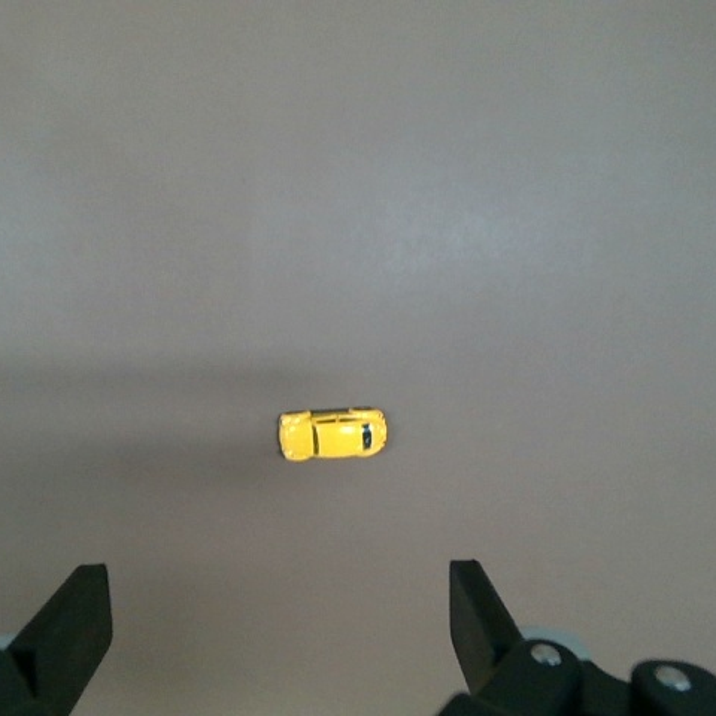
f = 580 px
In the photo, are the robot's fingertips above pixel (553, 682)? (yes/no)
yes
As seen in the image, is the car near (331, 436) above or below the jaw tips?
above
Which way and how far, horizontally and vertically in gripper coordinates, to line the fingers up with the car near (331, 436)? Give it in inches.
right: 1.0, then down: 2.2
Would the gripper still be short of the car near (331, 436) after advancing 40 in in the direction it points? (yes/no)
no
